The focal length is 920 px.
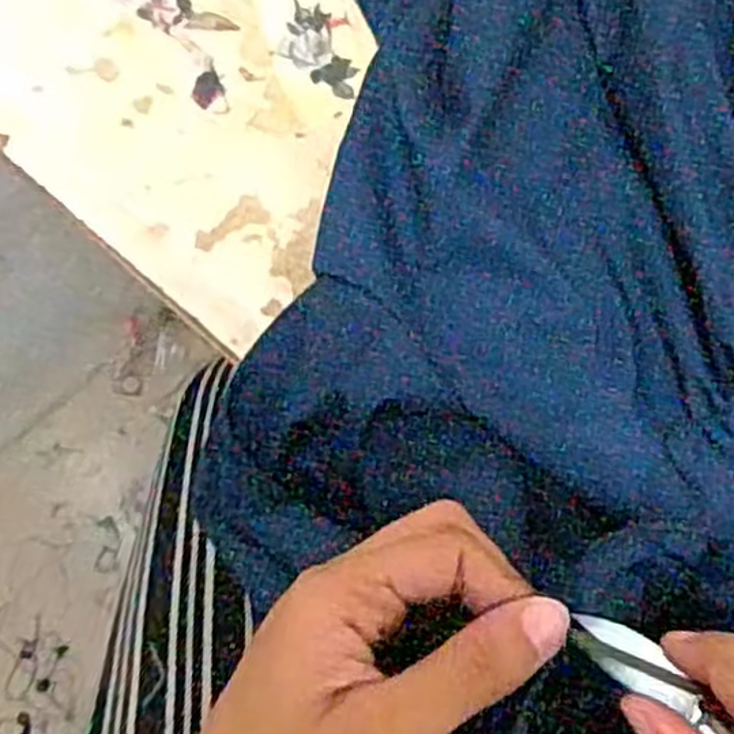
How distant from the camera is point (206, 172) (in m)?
0.45

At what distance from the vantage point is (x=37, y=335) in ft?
3.70

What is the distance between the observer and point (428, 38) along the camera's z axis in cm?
42.8

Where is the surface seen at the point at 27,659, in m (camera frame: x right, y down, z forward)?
(-0.374, 0.327, 1.122)

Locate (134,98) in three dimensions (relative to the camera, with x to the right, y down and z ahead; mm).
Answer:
(-112, -136, 467)

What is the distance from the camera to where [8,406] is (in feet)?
3.80

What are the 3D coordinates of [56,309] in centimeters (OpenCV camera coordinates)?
(-35.3, -7.3, 112.5)

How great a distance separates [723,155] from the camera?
407 mm

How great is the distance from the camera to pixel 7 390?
114.7 centimetres

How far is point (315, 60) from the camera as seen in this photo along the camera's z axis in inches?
18.53

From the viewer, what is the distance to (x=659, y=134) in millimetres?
416

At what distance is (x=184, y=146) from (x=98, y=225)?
5.7cm

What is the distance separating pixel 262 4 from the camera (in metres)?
0.48
